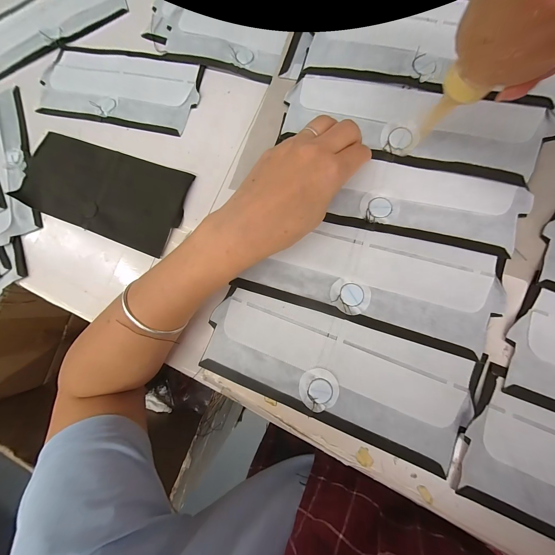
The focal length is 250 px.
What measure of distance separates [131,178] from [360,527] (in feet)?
1.433

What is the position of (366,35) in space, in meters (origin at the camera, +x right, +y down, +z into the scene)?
(0.091, -0.247, 0.251)

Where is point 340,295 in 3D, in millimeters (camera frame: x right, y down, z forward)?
(59, 17, 231)

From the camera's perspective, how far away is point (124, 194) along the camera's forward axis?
0.305 metres

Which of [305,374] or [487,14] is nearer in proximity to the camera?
[487,14]

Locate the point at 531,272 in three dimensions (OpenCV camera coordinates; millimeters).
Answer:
(220, -4, 213)

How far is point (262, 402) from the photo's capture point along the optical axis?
9.01 inches

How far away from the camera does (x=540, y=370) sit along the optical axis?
20.1cm

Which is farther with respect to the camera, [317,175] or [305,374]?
[305,374]

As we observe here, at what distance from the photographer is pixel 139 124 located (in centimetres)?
31.9

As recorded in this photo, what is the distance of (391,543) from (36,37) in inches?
28.71

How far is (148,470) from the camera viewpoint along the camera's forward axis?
0.213 metres

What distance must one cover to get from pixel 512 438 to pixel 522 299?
114mm

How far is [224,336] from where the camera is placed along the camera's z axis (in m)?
0.241

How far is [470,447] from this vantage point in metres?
0.201

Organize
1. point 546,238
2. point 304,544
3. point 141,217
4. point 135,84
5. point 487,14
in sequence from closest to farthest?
point 487,14 → point 304,544 → point 546,238 → point 141,217 → point 135,84

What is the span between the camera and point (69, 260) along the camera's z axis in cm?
30.4

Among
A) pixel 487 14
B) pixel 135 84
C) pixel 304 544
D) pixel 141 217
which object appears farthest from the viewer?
pixel 135 84

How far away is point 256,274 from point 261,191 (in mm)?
87

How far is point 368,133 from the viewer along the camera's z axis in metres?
0.245

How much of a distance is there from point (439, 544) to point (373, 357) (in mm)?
160

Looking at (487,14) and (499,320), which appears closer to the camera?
(487,14)

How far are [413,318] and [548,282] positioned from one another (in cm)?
11.1
